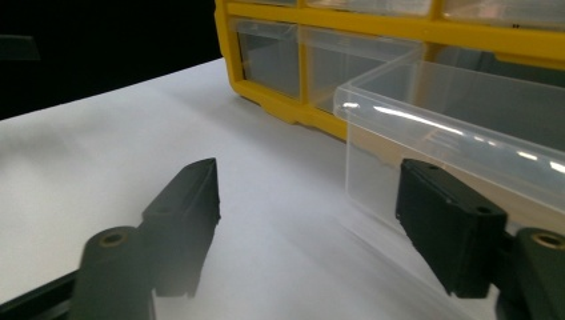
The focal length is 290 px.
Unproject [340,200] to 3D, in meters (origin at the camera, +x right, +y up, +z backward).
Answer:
(0.045, -0.032, -0.224)

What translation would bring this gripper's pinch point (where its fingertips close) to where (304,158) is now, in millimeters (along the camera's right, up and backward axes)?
(12, 8, -162)

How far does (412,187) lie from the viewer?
3.59 inches

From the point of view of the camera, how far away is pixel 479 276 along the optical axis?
2.83 inches

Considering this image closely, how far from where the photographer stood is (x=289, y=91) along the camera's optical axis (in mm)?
325

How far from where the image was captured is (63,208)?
0.794ft

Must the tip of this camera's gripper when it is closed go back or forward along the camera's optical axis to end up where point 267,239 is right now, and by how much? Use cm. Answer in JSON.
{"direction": "forward", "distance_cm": 8.8}

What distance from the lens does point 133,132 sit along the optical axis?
1.125ft

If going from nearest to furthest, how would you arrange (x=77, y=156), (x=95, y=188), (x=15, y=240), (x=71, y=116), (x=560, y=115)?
(x=560, y=115), (x=15, y=240), (x=95, y=188), (x=77, y=156), (x=71, y=116)

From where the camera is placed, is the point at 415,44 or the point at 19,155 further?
the point at 19,155

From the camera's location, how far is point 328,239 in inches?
7.71

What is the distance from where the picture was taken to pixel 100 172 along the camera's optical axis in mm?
280

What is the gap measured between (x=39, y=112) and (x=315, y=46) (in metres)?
0.41

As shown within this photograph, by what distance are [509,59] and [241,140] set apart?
0.23 m

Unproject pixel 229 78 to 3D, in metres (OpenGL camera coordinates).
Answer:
(-0.071, 0.110, -0.392)

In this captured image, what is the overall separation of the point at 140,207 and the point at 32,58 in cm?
21.6

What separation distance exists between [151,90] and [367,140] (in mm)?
404

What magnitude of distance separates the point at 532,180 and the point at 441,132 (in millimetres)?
32

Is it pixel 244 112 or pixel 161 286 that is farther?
pixel 244 112

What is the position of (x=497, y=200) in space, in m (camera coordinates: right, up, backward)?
(0.071, -0.014, -0.095)

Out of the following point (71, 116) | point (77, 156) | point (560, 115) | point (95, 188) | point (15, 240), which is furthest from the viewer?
point (71, 116)

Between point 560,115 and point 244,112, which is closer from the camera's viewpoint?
point 560,115

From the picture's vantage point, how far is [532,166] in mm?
94

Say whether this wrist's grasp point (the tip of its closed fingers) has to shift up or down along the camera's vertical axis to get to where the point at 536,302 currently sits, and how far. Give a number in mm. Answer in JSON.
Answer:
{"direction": "down", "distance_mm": 20}

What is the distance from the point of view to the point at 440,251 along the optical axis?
7.9cm

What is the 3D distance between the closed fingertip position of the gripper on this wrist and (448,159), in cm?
5.7

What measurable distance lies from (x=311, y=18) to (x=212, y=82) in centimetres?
25.3
